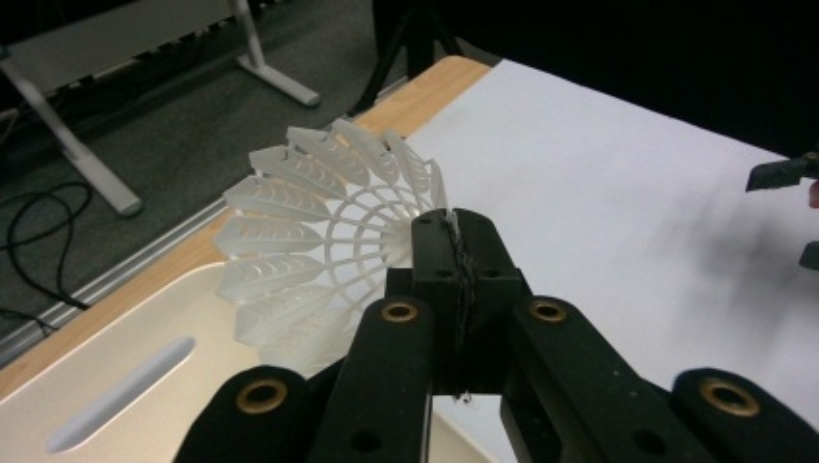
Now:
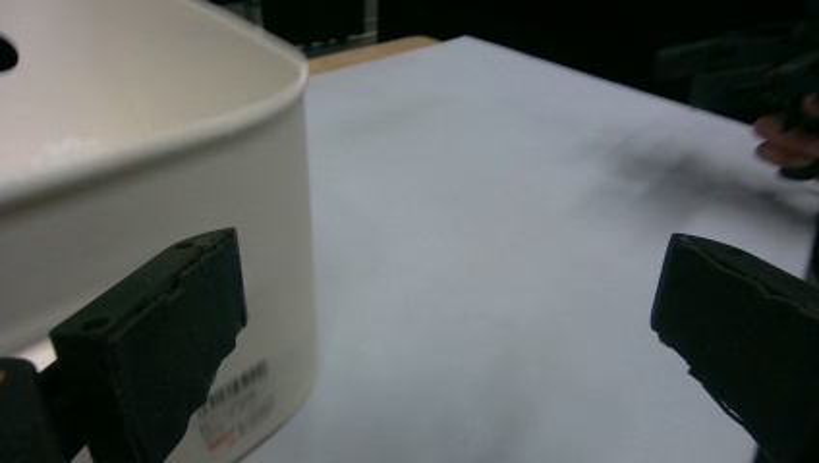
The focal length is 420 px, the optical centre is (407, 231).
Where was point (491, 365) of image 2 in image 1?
out of view
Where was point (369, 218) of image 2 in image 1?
hidden
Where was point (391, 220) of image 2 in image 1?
hidden
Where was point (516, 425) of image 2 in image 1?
out of view
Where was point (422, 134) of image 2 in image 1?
[508, 242]
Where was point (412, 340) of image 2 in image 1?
out of view
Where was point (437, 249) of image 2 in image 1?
hidden
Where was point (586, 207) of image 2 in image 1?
[684, 329]
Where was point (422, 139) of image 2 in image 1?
[511, 252]
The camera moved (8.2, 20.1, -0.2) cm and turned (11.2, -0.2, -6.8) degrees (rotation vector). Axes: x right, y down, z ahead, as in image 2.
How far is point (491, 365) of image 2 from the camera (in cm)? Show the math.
Match in image 1: out of view, so can't triangulate
Depth: about 21.8 cm
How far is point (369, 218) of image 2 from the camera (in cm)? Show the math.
Match in image 1: hidden, so can't triangulate
Depth: about 30.2 cm
